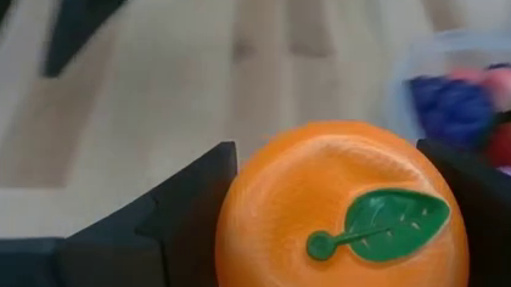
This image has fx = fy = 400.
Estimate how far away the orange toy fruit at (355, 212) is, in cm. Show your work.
Physical size: about 4.7 cm
Endpoints: (220, 212), (460, 212)
Size in the image = 460 - 220 = 240 px
Depth = focal length * physical size / size in the image = 400 * 4.7 / 240 = 7.8 cm
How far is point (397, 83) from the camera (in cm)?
24.6
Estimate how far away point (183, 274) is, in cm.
6.9
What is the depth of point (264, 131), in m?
0.262
